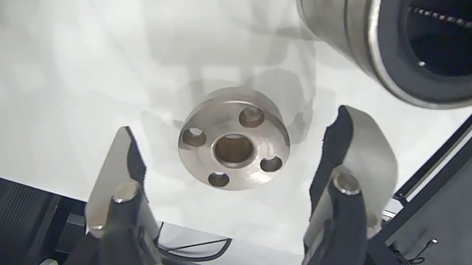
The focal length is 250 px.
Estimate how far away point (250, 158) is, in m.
0.119
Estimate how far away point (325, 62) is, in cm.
12.2
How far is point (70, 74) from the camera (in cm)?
12.8
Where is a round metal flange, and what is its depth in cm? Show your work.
Location: (233, 147)
Endpoints: (198, 105), (272, 178)
Span in pixels = sqrt((272 - 198)**2 + (178 - 105)**2) = 104 px
True span ~ 5.1 cm
Depth = focal length * true span / span in pixels = 250 * 5.1 / 104 = 12.3 cm
